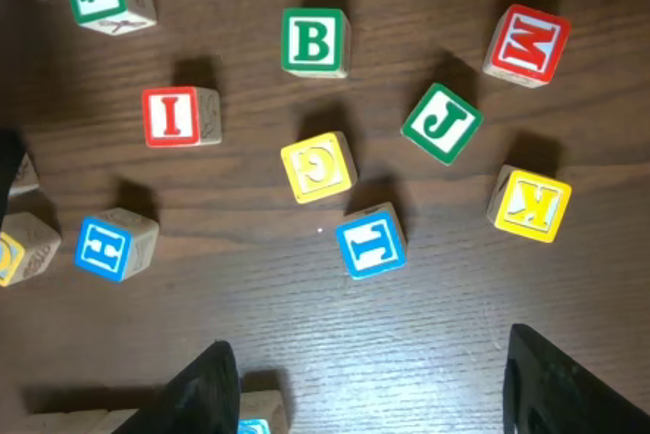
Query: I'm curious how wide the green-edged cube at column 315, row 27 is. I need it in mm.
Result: ~33 millimetres
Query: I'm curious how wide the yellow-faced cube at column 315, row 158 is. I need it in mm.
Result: ~33 millimetres
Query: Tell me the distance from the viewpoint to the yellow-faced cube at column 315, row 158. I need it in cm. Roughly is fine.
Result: ~24 centimetres
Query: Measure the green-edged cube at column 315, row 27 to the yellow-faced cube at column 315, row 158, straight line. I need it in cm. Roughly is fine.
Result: ~6 centimetres
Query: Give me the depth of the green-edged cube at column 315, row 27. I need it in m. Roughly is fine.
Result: ~0.23 metres
